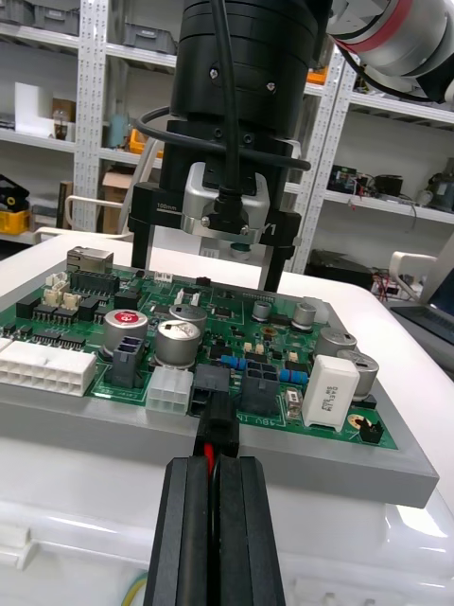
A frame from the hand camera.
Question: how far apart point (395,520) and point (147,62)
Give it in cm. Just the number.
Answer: 258.1

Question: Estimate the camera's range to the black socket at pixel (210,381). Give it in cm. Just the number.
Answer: 13.3

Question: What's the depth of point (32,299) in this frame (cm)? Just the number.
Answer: 18.3

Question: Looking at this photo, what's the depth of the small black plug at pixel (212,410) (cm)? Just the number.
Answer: 11.8

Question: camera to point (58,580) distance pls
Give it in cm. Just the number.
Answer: 15.7

